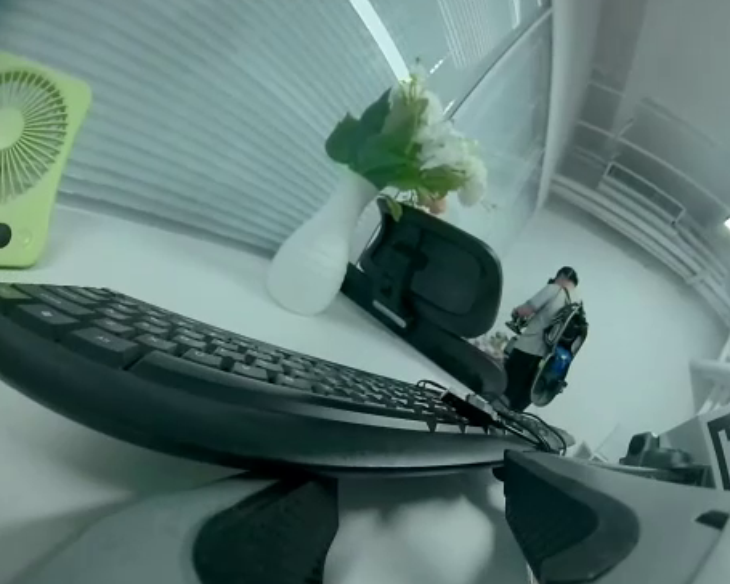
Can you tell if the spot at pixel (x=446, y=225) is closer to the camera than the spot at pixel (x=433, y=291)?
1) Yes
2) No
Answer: 1
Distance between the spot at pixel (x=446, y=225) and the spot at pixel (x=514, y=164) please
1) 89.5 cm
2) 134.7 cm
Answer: 2
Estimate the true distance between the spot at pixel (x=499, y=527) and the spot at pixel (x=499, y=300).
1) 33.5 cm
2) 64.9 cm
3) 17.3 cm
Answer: 1
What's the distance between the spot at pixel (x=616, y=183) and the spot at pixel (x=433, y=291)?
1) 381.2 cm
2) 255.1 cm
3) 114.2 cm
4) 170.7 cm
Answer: 2
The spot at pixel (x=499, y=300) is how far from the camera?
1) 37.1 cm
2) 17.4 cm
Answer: 1
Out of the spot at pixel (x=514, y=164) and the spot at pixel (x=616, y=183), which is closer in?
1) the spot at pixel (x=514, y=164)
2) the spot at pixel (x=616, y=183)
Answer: 1
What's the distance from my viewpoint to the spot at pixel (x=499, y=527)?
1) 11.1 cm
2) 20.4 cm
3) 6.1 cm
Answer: 1
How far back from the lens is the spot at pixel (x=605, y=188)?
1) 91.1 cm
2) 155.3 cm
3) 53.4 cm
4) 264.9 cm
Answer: 2
